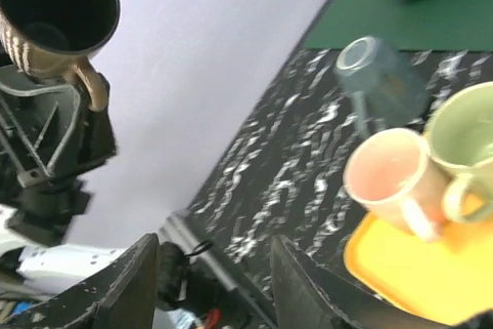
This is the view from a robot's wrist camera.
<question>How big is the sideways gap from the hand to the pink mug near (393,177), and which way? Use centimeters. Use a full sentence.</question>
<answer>Taken left-right from the claw, the pink mug near (393,177) is located 20.0 centimeters to the right.</answer>
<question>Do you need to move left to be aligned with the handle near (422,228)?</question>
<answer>no</answer>
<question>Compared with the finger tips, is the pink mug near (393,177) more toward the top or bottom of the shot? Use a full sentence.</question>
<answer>The pink mug near (393,177) is nearer the top of the shot than the finger tips.</answer>
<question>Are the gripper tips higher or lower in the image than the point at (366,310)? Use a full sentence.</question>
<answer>The gripper tips are higher in the image.</answer>
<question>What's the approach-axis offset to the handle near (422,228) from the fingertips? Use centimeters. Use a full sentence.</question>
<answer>The forward distance from the fingertips along the gripper's pointing direction to the handle near (422,228) is 12.1 centimeters.</answer>
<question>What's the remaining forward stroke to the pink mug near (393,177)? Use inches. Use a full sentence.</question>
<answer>In the pointing direction, the distance still to close between the jaws and the pink mug near (393,177) is 8.7 inches.</answer>
